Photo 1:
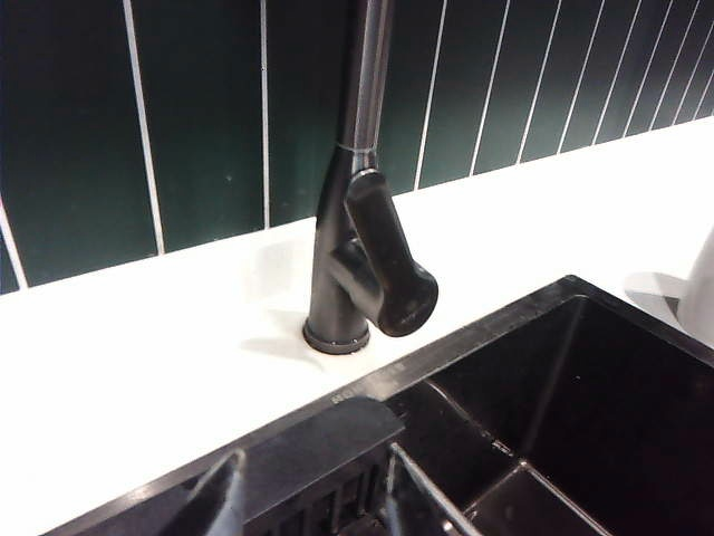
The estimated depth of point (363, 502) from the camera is 30.5 cm.
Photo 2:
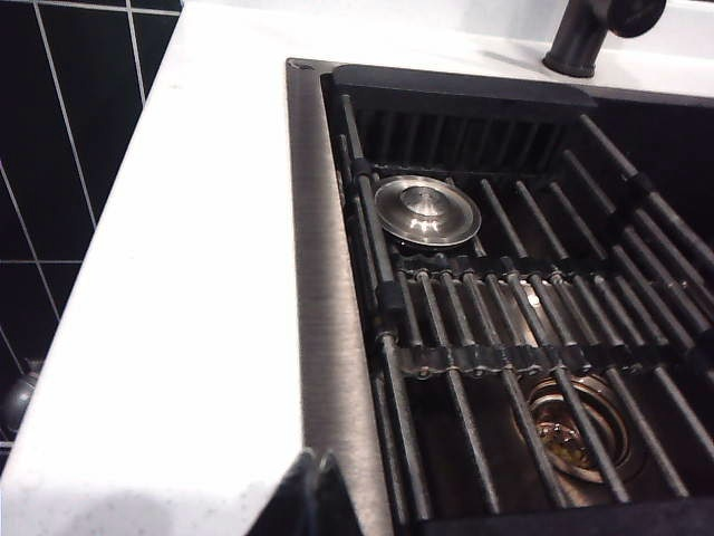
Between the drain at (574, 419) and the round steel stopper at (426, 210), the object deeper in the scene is the round steel stopper.
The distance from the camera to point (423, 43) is 47.6 cm.
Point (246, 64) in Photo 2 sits 37.9 cm from the camera.
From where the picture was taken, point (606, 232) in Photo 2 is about 36.8 cm away.
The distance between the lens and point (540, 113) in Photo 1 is 53.3 cm.
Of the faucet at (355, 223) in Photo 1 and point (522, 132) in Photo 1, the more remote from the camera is point (522, 132) in Photo 1.
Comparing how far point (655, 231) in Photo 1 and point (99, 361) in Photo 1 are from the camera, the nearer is point (99, 361) in Photo 1.
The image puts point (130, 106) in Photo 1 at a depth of 27.8 cm.
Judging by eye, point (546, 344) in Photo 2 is 29.9 cm from the camera.
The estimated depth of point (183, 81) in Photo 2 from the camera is 34.3 cm.
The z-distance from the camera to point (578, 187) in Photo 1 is 64.4 cm.
